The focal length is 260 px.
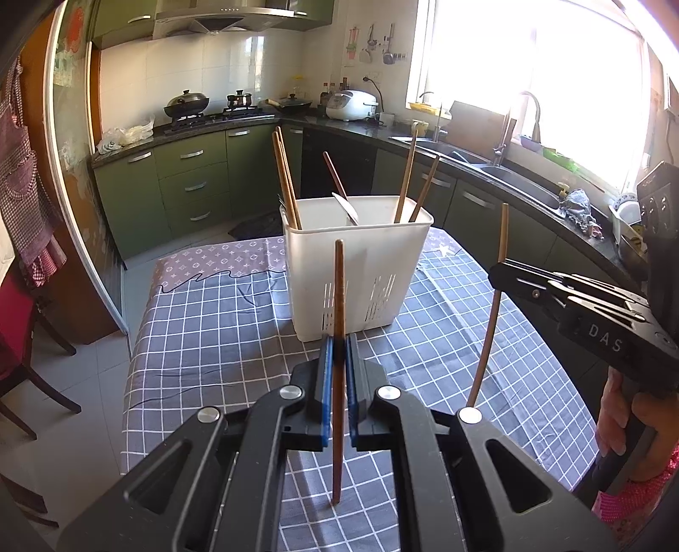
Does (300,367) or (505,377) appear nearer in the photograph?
(300,367)

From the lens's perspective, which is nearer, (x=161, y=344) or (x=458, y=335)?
(x=161, y=344)

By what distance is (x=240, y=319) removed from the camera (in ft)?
1.087

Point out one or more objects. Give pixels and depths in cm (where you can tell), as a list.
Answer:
- white slotted utensil holder (357,272): 25.4 cm
- rice cooker (350,105): 135.2 cm
- dark brown chopstick (338,297)
- checked tablecloth (212,331): 30.9 cm
- red chair (17,340)

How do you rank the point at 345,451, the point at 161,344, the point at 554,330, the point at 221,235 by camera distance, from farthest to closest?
1. the point at 221,235
2. the point at 554,330
3. the point at 161,344
4. the point at 345,451

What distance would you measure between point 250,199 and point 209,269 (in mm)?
1536

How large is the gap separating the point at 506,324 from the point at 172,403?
481mm

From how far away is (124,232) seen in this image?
123.9cm

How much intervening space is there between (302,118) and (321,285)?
63.76 inches

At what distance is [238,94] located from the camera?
1438 mm

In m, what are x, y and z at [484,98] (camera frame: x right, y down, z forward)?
(0.827, -1.012, 1.034)

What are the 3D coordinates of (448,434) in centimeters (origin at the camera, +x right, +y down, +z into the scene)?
(3.5, 4.9, 6.6)

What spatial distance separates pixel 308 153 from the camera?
1.445 meters

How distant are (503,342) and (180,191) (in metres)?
1.757

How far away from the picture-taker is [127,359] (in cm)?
92.2

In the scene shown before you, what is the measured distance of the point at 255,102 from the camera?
5.631 ft

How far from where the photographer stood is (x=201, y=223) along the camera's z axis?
63.68 inches

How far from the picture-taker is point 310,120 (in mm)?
1388
